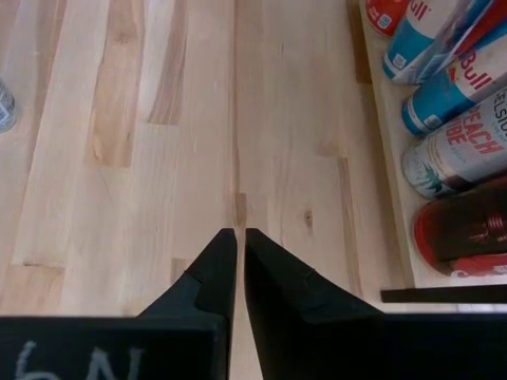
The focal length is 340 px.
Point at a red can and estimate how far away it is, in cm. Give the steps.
Location: (483, 230)
Endpoints: (482, 186), (486, 275)
Size in pixels = √((486 - 482)² + (275 - 186)²) = 89 px
True size ≈ 6.1 cm
Depth = focal length × true size / size in pixels = 340 × 6.1 / 89 = 23.3 cm
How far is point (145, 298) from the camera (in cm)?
28.6
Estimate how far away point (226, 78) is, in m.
0.367
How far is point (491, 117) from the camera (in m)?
0.223
